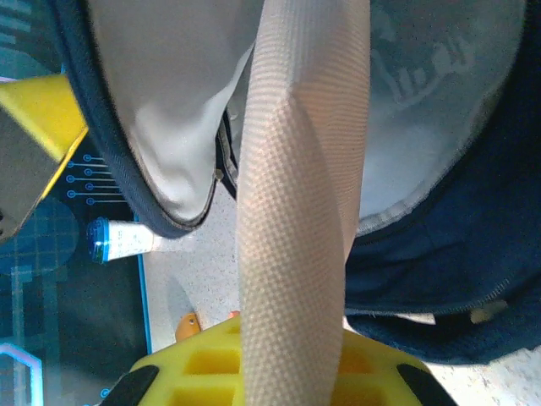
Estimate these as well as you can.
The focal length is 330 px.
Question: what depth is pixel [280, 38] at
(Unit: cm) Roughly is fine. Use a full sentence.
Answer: Seen from the camera, pixel [280, 38] lies at a depth of 6 cm.

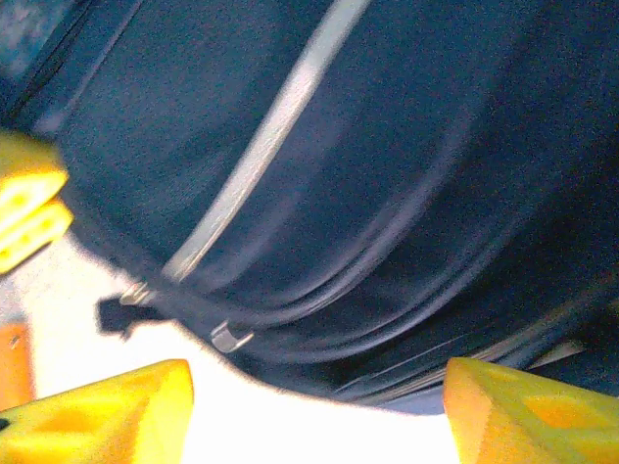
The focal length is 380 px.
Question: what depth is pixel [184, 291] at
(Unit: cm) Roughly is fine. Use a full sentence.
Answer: Seen from the camera, pixel [184, 291] lies at a depth of 15 cm.

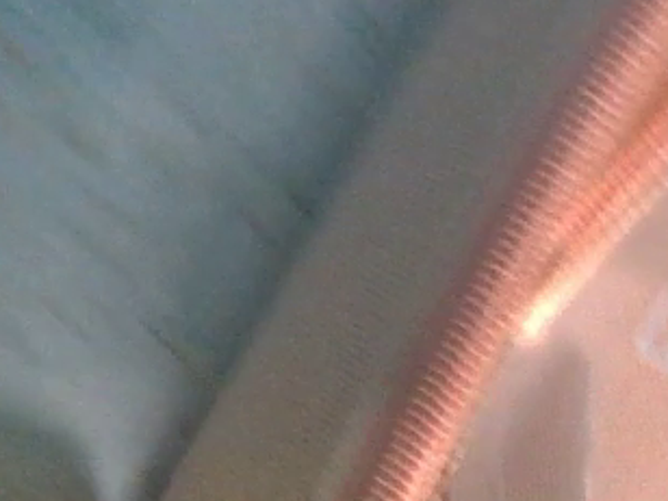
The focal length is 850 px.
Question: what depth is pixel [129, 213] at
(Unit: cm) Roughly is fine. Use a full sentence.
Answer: Seen from the camera, pixel [129, 213] lies at a depth of 9 cm.

